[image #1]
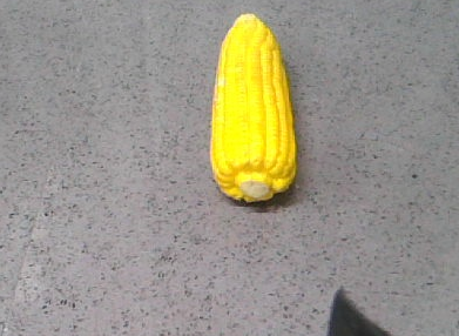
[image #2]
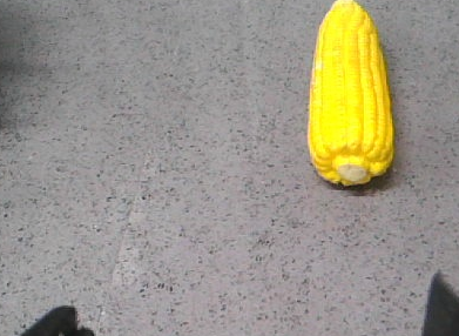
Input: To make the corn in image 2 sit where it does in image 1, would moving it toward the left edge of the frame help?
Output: Yes
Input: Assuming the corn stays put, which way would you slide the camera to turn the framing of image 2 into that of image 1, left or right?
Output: Right
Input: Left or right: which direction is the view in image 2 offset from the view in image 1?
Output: Left
